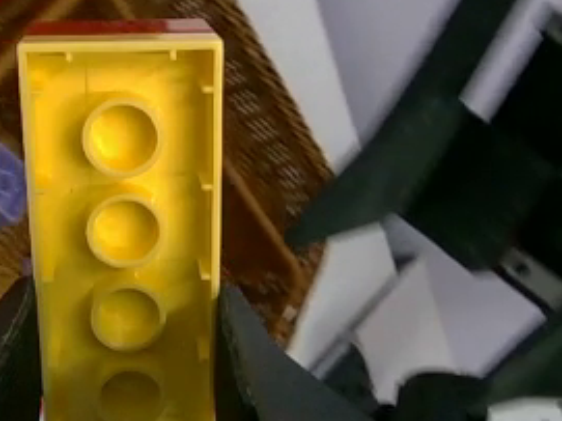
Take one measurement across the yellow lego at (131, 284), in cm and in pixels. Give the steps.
Actual size: about 3.1 cm
Edge pixels: (36, 284), (218, 284)
Size in pixels = 218 - 36 = 182 px
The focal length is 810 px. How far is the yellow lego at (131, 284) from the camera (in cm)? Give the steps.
Depth = focal length * actual size / size in pixels = 810 * 3.1 / 182 = 13.8 cm
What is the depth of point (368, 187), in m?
0.27
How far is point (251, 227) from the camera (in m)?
0.56
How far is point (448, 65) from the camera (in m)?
0.28
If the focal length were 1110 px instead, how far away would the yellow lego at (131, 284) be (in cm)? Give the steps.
Depth = focal length * actual size / size in pixels = 1110 * 3.1 / 182 = 18.9 cm
